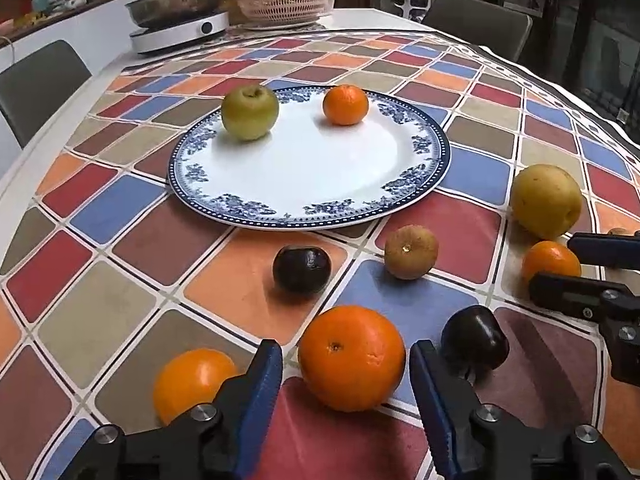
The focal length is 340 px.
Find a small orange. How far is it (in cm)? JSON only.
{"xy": [350, 354], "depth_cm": 11.4}
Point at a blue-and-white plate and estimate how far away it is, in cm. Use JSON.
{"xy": [313, 173], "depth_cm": 23.1}
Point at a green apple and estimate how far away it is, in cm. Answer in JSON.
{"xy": [248, 107], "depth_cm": 23.5}
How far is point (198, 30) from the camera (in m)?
0.560
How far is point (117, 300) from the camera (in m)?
0.161
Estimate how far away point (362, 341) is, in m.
0.116
